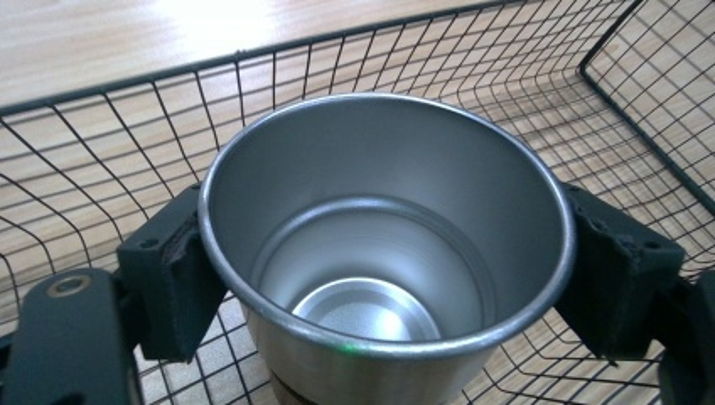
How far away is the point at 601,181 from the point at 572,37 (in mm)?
132

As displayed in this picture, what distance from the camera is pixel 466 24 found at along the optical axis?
270 mm

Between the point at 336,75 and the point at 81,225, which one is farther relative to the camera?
the point at 336,75

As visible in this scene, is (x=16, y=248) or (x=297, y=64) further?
(x=297, y=64)

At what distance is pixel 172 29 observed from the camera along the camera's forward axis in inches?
9.01

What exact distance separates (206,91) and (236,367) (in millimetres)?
148

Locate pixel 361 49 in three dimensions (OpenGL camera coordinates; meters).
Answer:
(0.003, 0.102, -0.243)

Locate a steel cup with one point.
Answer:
[383, 245]

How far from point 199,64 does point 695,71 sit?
14.00 inches

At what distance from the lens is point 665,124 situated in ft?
0.814

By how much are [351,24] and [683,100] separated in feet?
0.804

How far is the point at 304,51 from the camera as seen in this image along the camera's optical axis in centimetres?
23.6

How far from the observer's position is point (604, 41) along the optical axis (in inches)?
9.40

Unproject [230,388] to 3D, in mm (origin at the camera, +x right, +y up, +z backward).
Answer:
(-50, -73, -142)

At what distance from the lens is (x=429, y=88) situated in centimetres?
23.2

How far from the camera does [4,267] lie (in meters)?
0.150

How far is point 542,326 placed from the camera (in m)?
0.171

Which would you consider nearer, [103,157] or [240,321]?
[240,321]
